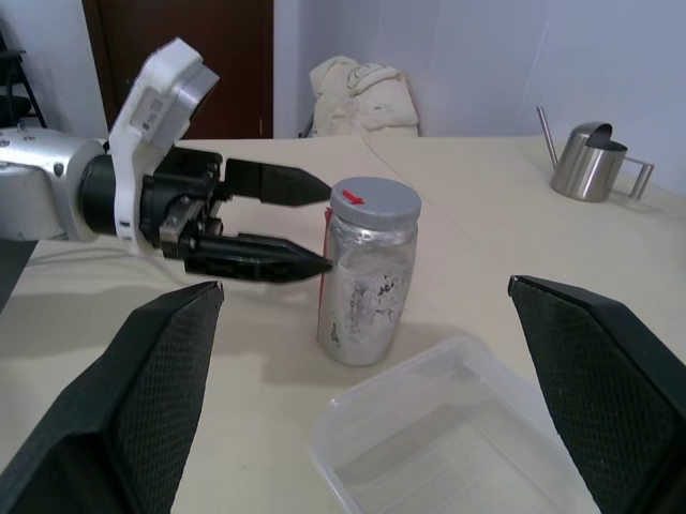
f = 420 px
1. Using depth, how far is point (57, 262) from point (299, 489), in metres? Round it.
0.27 metres
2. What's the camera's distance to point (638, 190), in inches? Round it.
22 inches
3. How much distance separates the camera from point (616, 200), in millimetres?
582 millimetres
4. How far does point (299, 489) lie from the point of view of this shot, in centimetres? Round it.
20 centimetres
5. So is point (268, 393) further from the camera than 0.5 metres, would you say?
No
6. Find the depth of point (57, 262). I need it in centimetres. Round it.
33 centimetres
